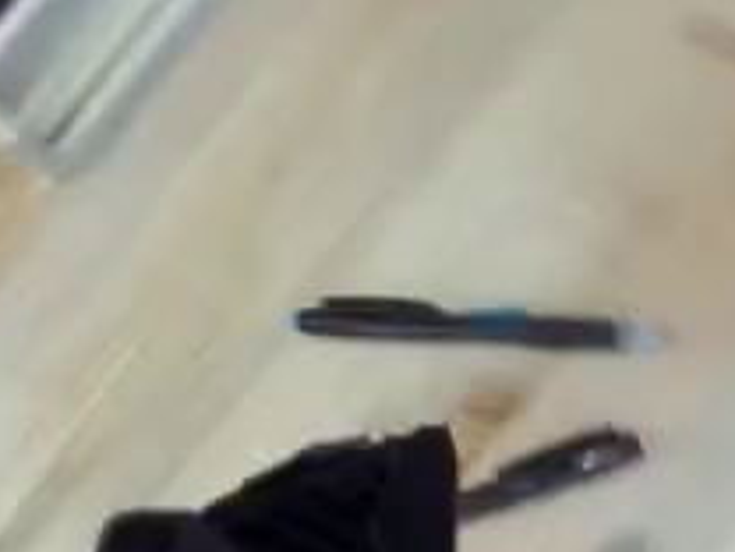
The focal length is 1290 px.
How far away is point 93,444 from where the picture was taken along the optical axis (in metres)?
0.532

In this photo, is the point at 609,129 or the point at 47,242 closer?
the point at 609,129

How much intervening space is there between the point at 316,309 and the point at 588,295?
0.353ft

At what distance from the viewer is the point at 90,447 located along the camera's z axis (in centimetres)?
53.1

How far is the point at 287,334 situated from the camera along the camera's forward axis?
0.519 m

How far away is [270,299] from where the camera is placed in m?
0.526

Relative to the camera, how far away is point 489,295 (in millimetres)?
496

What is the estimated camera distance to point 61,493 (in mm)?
528

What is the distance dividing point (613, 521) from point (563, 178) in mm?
135

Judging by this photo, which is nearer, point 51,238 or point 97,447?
point 97,447

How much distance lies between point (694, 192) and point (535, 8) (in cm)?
10.4

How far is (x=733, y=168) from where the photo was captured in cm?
48.0

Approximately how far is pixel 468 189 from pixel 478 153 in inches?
0.60

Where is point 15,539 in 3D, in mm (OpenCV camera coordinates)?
(-142, 107, 529)

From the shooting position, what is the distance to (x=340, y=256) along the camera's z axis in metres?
0.522

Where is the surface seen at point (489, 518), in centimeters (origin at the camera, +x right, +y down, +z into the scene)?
(4.5, 9.0, 46.9)

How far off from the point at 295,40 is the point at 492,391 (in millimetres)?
179

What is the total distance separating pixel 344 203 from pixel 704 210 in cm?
14.5

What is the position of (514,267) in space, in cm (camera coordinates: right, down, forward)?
(5.7, -0.3, 49.6)

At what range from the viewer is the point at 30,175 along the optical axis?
581mm
